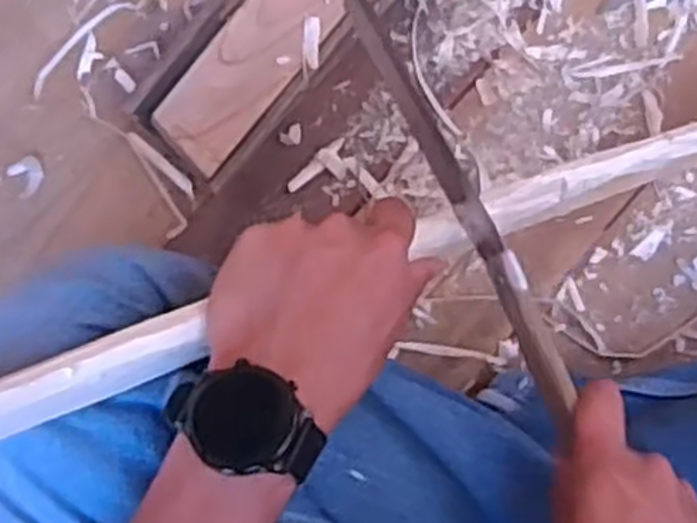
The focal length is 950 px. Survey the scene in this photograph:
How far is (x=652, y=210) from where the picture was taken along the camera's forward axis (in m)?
0.672

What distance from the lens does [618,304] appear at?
26.19 inches

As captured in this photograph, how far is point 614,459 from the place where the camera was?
0.402 meters

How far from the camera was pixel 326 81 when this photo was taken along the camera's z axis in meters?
0.712

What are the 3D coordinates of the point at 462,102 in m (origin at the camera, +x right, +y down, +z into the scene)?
(0.089, -0.118, 0.699)

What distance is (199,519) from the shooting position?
38.5cm

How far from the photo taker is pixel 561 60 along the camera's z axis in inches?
27.13

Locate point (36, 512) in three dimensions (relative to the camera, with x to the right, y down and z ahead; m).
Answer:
(-0.137, 0.113, 0.448)

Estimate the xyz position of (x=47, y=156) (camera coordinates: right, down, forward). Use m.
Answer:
(-0.217, -0.078, 0.726)

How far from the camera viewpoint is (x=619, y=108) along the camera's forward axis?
67.9cm

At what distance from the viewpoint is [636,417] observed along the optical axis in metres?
0.545

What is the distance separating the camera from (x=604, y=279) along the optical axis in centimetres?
66.8
